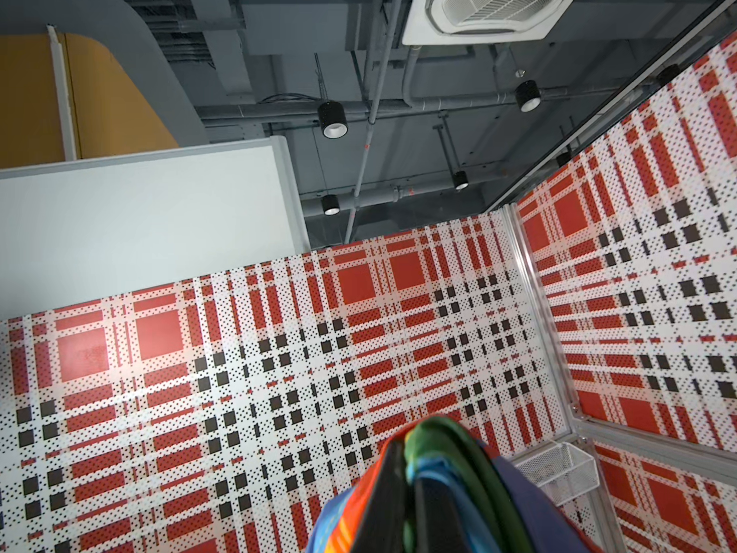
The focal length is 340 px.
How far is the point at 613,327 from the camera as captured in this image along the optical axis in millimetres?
562

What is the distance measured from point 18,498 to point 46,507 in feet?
0.136

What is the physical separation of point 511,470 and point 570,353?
2.440ft

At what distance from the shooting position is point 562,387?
0.710 meters

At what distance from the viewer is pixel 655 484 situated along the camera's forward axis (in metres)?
0.552

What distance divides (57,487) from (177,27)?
182.1 centimetres

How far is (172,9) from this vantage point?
168.9 cm

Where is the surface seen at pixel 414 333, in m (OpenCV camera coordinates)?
(0.104, 0.113, 0.717)

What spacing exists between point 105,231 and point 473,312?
2.493 feet

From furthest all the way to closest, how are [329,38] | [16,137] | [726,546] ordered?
[329,38]
[16,137]
[726,546]

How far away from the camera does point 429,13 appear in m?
1.604

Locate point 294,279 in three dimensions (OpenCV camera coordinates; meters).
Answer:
(-0.143, 0.004, 0.709)

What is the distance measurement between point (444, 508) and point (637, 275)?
605 mm

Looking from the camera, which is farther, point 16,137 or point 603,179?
point 16,137

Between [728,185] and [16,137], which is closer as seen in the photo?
[728,185]

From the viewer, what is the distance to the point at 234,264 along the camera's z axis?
2.459ft

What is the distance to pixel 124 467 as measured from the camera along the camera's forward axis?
62.8 centimetres

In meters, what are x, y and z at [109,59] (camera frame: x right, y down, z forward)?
(-0.966, -0.770, 1.412)

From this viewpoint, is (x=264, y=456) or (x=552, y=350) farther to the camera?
(x=552, y=350)

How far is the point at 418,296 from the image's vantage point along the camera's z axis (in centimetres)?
73.2

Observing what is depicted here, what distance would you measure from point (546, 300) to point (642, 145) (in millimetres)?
374

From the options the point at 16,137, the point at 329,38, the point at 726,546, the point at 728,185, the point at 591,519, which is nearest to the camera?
the point at 728,185

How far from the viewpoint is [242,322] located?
685mm
